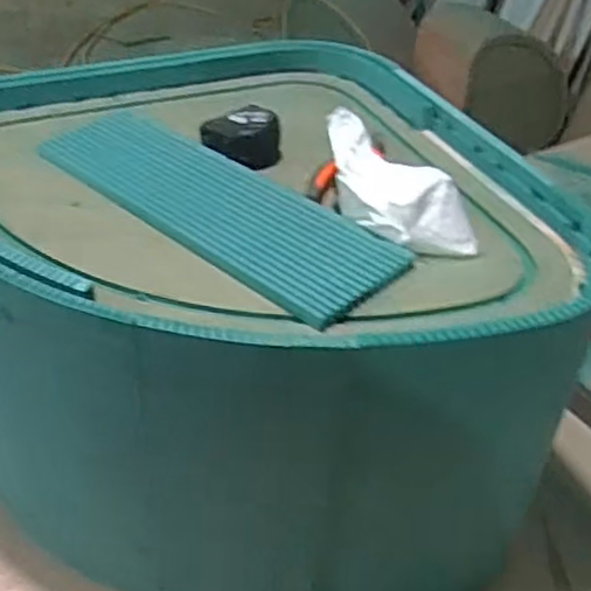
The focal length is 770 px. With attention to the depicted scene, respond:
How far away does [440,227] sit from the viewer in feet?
2.24

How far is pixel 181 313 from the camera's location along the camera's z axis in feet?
1.98

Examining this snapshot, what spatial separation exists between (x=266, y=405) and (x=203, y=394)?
0.05m

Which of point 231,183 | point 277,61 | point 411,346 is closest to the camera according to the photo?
point 411,346

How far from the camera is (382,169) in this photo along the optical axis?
2.281 feet

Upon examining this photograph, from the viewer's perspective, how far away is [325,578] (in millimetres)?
739

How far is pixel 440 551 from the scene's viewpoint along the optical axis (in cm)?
76.1

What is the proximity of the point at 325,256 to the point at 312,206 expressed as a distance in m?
0.08

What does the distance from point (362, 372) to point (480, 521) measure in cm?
28.4

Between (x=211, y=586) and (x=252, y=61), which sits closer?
(x=211, y=586)

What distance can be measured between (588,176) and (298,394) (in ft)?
4.13

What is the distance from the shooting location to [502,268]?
680 millimetres

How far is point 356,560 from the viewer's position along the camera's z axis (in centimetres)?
72.4

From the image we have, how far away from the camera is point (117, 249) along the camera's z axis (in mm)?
673

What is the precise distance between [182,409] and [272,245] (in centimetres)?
16.5

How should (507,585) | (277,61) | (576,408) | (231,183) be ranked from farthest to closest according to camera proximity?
1. (576,408)
2. (277,61)
3. (507,585)
4. (231,183)

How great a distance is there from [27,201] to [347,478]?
397 mm

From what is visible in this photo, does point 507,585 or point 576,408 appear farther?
point 576,408

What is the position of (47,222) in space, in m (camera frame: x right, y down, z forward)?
(-0.231, -0.068, 0.703)

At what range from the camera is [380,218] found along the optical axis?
2.238 feet

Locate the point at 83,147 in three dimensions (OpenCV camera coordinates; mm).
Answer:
(-223, -156, 800)

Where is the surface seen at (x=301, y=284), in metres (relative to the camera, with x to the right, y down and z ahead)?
(0.005, -0.009, 0.633)

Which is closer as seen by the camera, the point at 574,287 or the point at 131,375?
the point at 131,375
